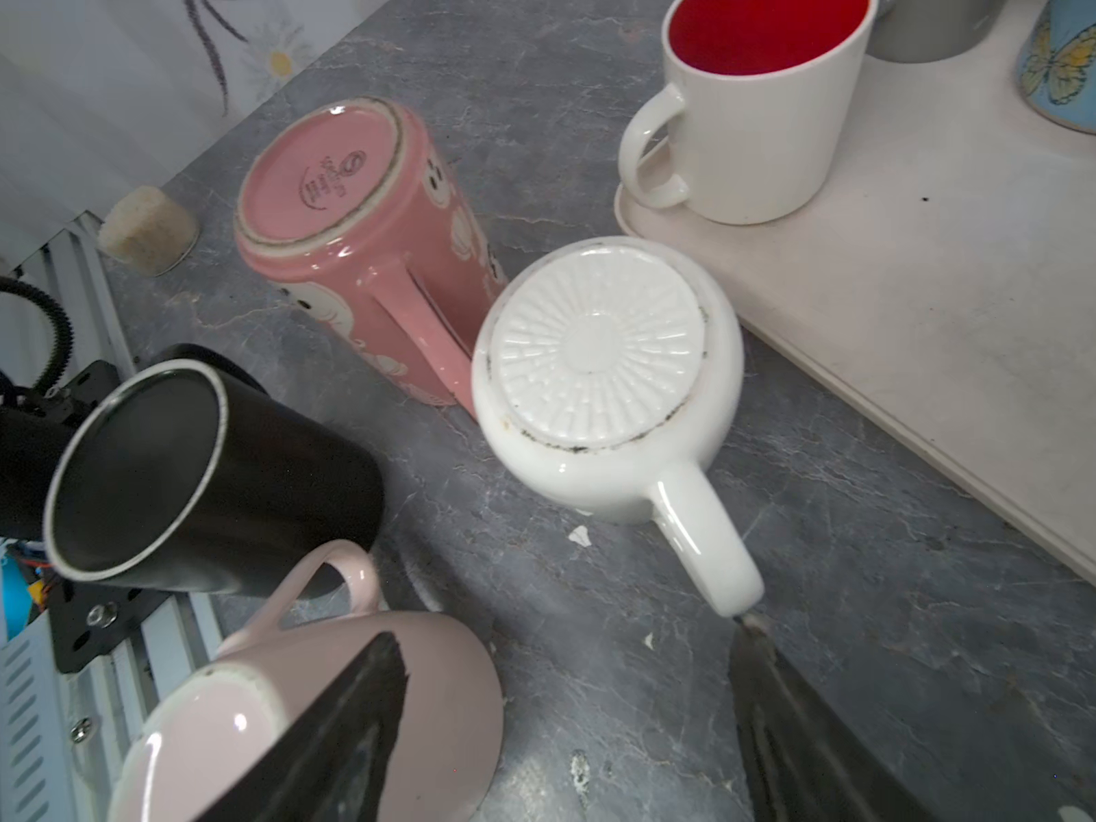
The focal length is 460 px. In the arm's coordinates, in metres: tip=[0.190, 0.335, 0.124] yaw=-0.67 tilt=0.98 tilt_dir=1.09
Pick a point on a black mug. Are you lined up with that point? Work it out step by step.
Black mug: at (200, 483)
Where the gripper would land if lowered straight down: (632, 656)
Gap right in the image ≈ -0.133 m
Gap up in the image ≈ 0.050 m
Image right, in the arm's axes = (cos(yaw), sin(yaw)) = (cos(-0.67), sin(-0.67)) = (0.784, -0.621)
Image up, in the arm's axes = (-sin(yaw), cos(yaw)) = (0.621, 0.784)
Move = gap right × image right + gap up × image up = -0.133 × (0.784, -0.621) + 0.050 × (0.621, 0.784) = (-0.073, 0.122) m
Goal = tip + move = (0.190, 0.335) + (-0.073, 0.122) = (0.117, 0.457) m
Distance to move = √((-0.073)² + 0.122²) = 0.142 m
Lined up (within 0.02 m)? 0.142 ≥ 0.02, so no
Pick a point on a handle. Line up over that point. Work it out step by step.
Handle: at (693, 520)
Where the gripper would land if lowered straight down: (632, 656)
Gap right in the image ≈ 0.030 m
Gap up in the image ≈ 0.031 m
Image right, in the arm's axes = (cos(yaw), sin(yaw)) = (cos(-0.67), sin(-0.67)) = (0.784, -0.621)
Image up, in the arm's axes = (-sin(yaw), cos(yaw)) = (0.621, 0.784)
Move = gap right × image right + gap up × image up = 0.030 × (0.784, -0.621) + 0.031 × (0.621, 0.784) = (0.043, 0.006) m
Goal = tip + move = (0.190, 0.335) + (0.043, 0.006) = (0.233, 0.341) m
Distance to move = √(0.043² + 0.006²) = 0.043 m
Lined up to begin with (within 0.02 m)? 0.043 ≥ 0.02, so no
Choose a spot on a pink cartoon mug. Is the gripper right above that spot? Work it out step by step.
Pink cartoon mug: at (355, 224)
Where the gripper would land if lowered straight down: (632, 656)
Gap right in the image ≈ -0.070 m
Gap up in the image ≈ 0.126 m
Image right, in the arm's axes = (cos(yaw), sin(yaw)) = (cos(-0.67), sin(-0.67)) = (0.784, -0.621)
Image up, in the arm's axes = (-sin(yaw), cos(yaw)) = (0.621, 0.784)
Move = gap right × image right + gap up × image up = -0.070 × (0.784, -0.621) + 0.126 × (0.621, 0.784) = (0.023, 0.142) m
Goal = tip + move = (0.190, 0.335) + (0.023, 0.142) = (0.213, 0.477) m
Distance to move = √(0.023² + 0.142²) = 0.144 m
Lined up (within 0.02 m)? 0.144 ≥ 0.02, so no
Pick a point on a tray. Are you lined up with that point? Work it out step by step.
Tray: at (981, 281)
Where the gripper would land if lowered straight down: (632, 656)
Gap right in the image ≈ 0.171 m
Gap up in the image ≈ 0.140 m
Image right, in the arm's axes = (cos(yaw), sin(yaw)) = (cos(-0.67), sin(-0.67)) = (0.784, -0.621)
Image up, in the arm's axes = (-sin(yaw), cos(yaw)) = (0.621, 0.784)
Move = gap right × image right + gap up × image up = 0.171 × (0.784, -0.621) + 0.140 × (0.621, 0.784) = (0.221, 0.004) m
Goal = tip + move = (0.190, 0.335) + (0.221, 0.004) = (0.411, 0.339) m
Distance to move = √(0.221² + 0.004²) = 0.221 m
Lined up (within 0.02 m)? 0.221 ≥ 0.02, so no
